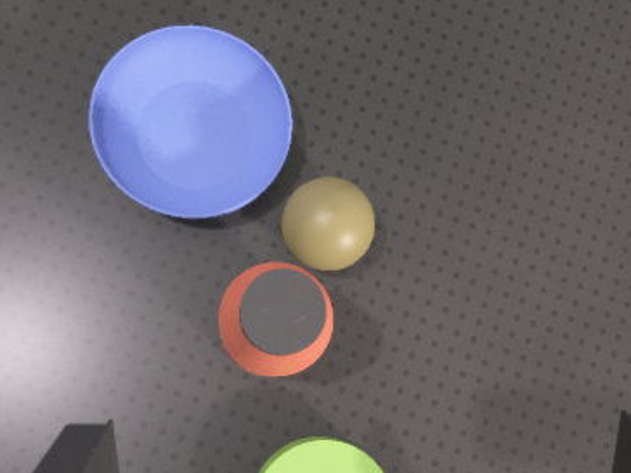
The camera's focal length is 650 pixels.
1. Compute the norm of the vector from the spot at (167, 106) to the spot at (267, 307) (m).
0.151 m
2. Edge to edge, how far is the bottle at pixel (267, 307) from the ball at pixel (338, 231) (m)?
0.012 m
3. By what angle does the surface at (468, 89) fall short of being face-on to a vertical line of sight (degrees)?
0 deg
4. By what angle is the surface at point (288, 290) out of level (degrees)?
0 deg
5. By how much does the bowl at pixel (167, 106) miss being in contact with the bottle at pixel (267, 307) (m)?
0.034 m
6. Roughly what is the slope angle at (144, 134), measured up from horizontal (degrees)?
3 deg
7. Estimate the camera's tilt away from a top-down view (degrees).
15 deg
